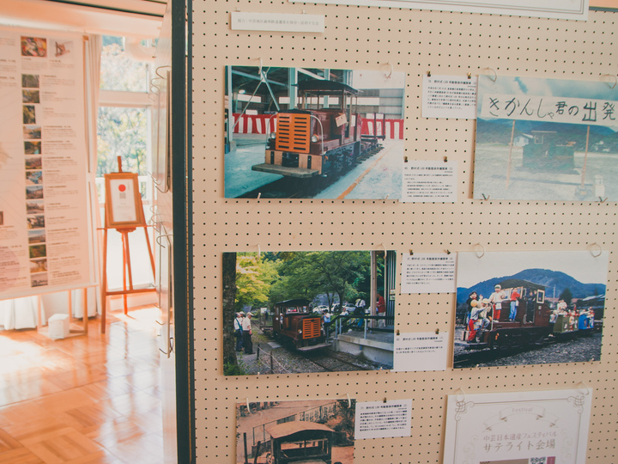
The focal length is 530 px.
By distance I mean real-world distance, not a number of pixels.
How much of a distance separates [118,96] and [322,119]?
4433 mm

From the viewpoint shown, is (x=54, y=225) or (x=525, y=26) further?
(x=54, y=225)

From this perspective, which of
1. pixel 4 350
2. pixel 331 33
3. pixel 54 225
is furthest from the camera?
pixel 4 350

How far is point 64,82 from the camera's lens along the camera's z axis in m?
3.32

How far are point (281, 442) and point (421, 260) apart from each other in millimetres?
553

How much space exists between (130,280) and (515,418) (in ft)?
12.7

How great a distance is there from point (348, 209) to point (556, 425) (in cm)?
80

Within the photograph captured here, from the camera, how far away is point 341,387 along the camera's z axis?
51.1 inches

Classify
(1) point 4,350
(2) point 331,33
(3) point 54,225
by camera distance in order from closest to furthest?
(2) point 331,33
(3) point 54,225
(1) point 4,350

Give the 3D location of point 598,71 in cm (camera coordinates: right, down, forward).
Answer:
(72, -40, 134)

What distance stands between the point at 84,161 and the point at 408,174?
2.81 meters

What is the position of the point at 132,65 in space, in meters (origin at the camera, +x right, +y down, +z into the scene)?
(-1.76, -1.65, 5.24)

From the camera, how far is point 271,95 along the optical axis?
119cm

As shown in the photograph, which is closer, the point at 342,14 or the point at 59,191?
the point at 342,14

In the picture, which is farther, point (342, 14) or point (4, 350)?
point (4, 350)

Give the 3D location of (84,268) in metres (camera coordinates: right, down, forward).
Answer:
(-1.53, 0.25, 3.56)

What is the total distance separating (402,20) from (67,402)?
306 centimetres

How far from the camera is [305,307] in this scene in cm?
123

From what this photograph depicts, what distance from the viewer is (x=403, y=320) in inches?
51.4

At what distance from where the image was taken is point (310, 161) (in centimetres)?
120

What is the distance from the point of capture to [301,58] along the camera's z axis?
3.95 feet

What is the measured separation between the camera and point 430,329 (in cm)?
132

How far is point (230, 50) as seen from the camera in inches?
46.2
